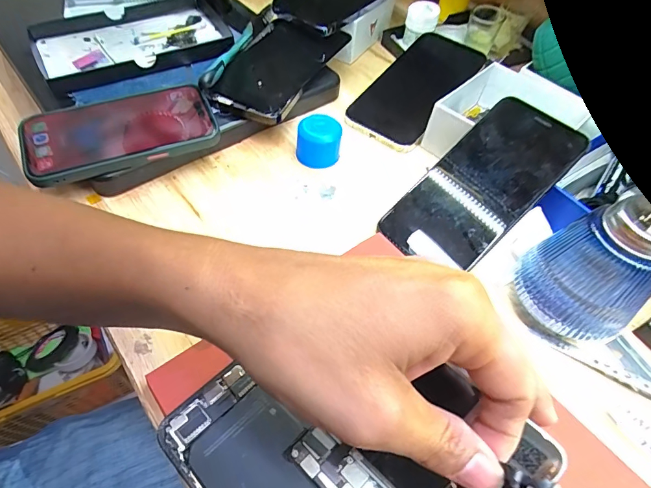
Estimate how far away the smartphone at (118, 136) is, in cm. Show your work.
Opposite edges: (20, 157), (214, 118)
True size across the line of sight ≈ 16.0 cm
Size in pixels = √((214 − 20)² + (157 − 118)²) = 198 px
Focal length ≈ 400 px
Distance from the camera = focal length × true size ÷ size in pixels = 400 × 16.0 ÷ 198 = 32.3 cm
